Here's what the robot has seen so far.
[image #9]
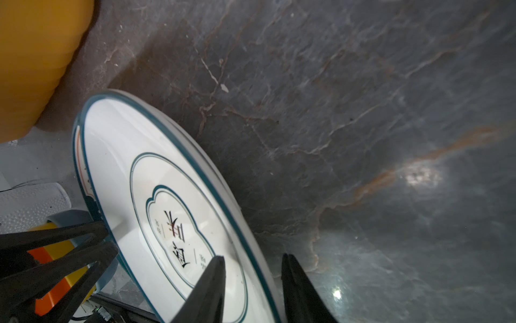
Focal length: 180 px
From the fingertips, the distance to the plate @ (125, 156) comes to 4.7 inches.
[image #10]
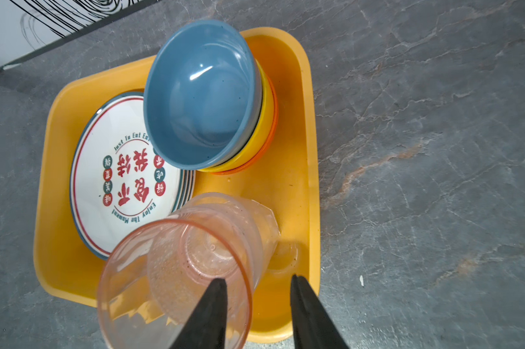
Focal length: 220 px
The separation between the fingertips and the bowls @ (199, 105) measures 6.8 inches.
